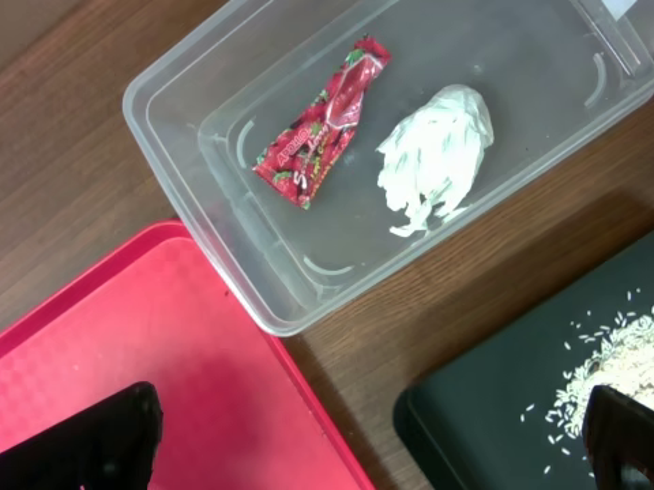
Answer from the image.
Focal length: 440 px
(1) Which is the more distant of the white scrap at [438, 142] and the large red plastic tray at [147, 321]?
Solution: the large red plastic tray
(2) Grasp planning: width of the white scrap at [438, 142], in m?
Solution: around 0.094 m
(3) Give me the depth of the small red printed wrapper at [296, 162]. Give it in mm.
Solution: around 345 mm
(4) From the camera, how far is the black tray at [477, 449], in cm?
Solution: around 34.0 cm
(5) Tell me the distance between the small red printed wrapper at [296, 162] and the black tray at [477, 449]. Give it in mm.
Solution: around 263 mm
